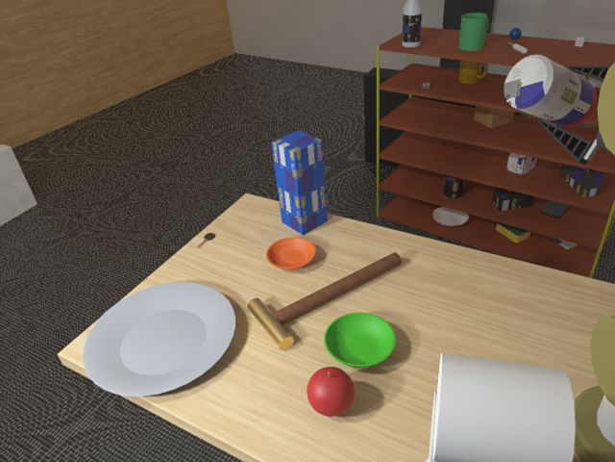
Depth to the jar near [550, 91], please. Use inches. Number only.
27.6
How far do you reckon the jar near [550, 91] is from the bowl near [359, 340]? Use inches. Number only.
18.0
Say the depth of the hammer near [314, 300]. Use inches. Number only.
33.7
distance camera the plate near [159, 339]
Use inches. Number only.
32.9
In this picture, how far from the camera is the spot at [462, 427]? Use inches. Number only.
14.5
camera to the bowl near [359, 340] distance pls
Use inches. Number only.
31.5
